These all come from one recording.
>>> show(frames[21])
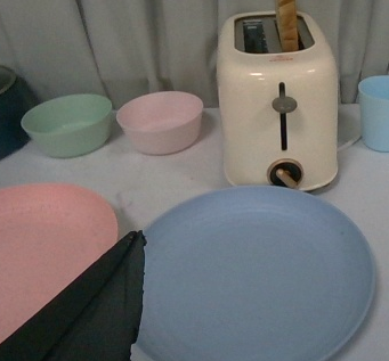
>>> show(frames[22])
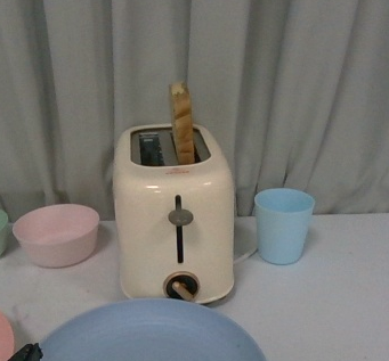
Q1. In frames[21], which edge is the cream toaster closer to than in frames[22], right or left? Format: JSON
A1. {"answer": "right"}

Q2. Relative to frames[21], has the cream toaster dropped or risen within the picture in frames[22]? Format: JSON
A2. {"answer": "dropped"}

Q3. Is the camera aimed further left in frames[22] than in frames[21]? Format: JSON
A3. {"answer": "no"}

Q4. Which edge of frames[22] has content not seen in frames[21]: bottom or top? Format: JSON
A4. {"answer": "top"}

